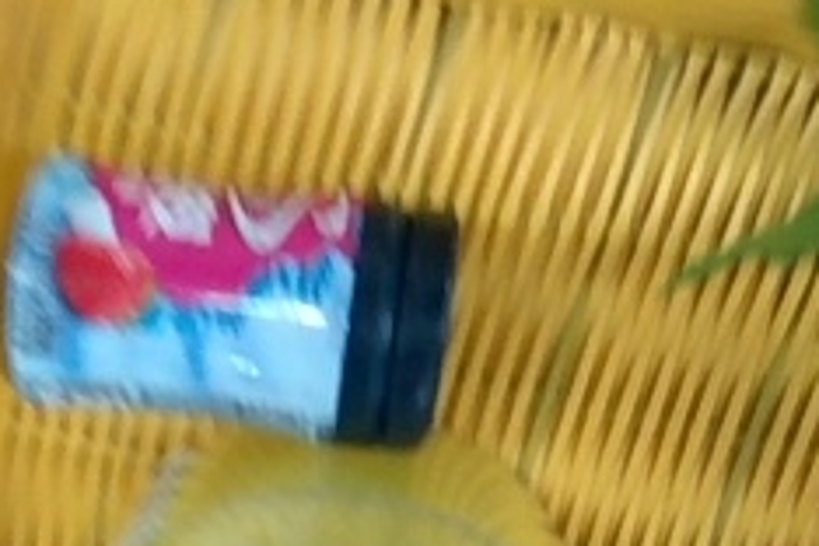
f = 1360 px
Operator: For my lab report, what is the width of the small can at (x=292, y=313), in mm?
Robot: Approx. 41 mm.
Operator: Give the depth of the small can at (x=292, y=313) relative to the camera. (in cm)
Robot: Approx. 23.9 cm.
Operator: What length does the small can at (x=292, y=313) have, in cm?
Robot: Approx. 7.8 cm.
